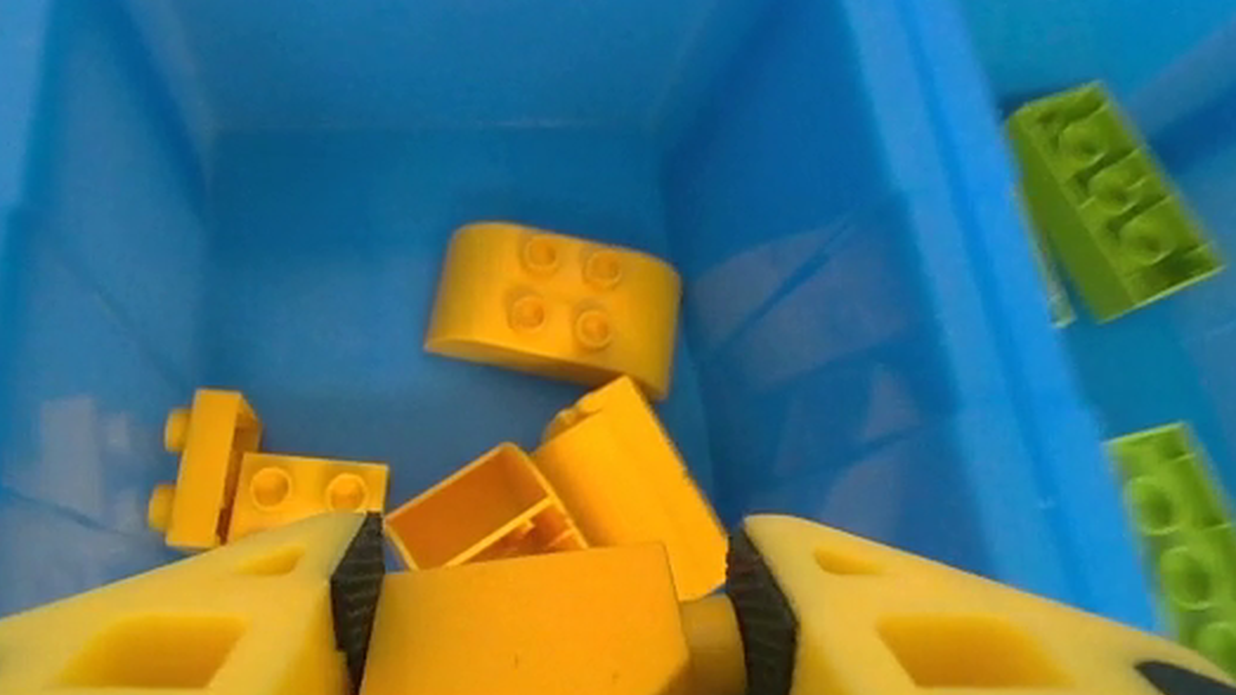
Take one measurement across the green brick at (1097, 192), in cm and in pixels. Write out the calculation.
True size: about 6.4 cm
Endpoints: (1040, 101), (1162, 295)
Size in pixels = sqrt((1162 - 1040)^2 + (295 - 101)^2) = 229 px
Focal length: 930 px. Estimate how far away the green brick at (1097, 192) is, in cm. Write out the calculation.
Distance = focal length * true size / size in pixels = 930 * 6.4 / 229 = 26.0 cm
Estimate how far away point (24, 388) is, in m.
0.131
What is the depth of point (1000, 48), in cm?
25.3
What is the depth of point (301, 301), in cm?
23.9
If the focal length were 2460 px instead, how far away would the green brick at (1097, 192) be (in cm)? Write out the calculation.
Distance = focal length * true size / size in pixels = 2460 * 6.4 / 229 = 68.8 cm
